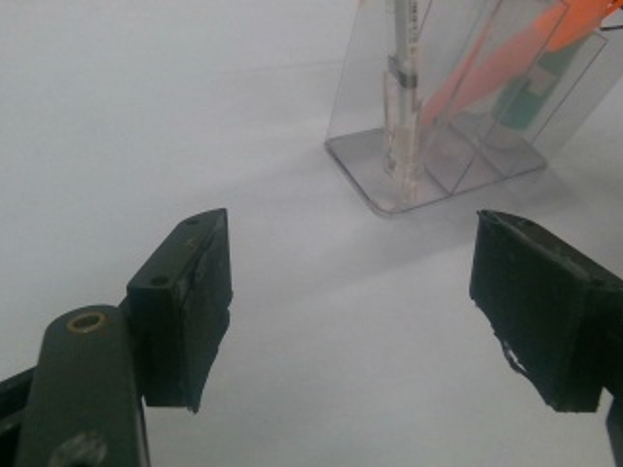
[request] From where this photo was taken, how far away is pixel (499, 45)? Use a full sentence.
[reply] Along the camera's viewing axis, pixel (499, 45) is 14.1 cm out.
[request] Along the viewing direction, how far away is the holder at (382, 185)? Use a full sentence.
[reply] The holder at (382, 185) sits 20.1 cm from the camera.
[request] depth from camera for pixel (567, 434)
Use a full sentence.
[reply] The range from the camera to pixel (567, 434) is 15.0 cm.
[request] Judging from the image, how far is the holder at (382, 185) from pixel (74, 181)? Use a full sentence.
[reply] Going straight from the holder at (382, 185) to pixel (74, 181) covers 13.7 cm.
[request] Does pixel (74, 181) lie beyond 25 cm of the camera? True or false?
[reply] false
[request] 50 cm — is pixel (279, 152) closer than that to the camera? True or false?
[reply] true
